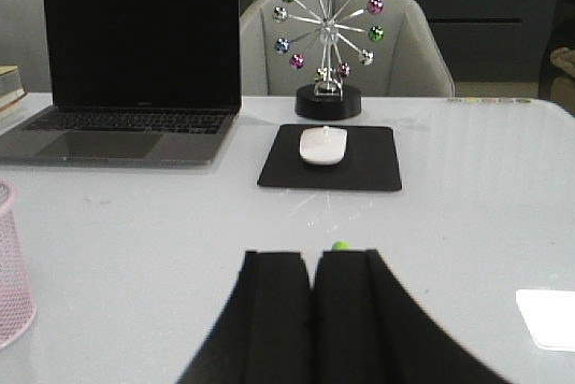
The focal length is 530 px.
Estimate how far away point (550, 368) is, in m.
0.350
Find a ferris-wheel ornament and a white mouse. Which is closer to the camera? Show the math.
Ferris-wheel ornament: at (326, 98), depth: about 81.0 cm
White mouse: at (324, 143), depth: about 65.4 cm
Depths: 65.4 < 81.0
Answer: white mouse
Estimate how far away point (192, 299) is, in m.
0.416
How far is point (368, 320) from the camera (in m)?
0.094
